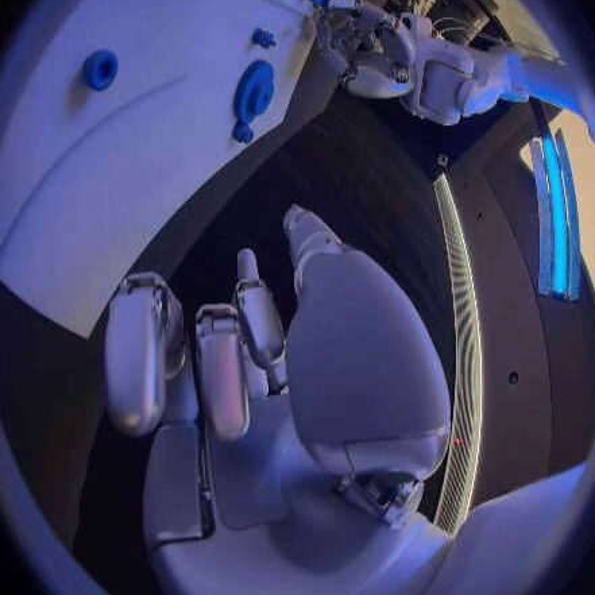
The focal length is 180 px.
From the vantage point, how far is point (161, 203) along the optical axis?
126mm

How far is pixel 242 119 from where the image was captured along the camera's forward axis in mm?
150

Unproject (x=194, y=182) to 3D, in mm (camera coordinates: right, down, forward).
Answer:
(-108, -95, 159)

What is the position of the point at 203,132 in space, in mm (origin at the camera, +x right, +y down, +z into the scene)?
(-86, -117, 125)

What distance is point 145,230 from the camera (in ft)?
0.40

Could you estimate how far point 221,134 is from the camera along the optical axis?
0.15 metres

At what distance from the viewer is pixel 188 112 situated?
9.4 centimetres

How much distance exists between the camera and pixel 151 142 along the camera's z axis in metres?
0.08

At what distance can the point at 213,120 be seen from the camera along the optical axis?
0.13 meters

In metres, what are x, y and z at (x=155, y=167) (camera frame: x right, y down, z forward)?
(-0.106, -0.076, 0.097)

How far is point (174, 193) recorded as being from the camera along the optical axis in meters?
0.14

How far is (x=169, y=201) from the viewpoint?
136 millimetres
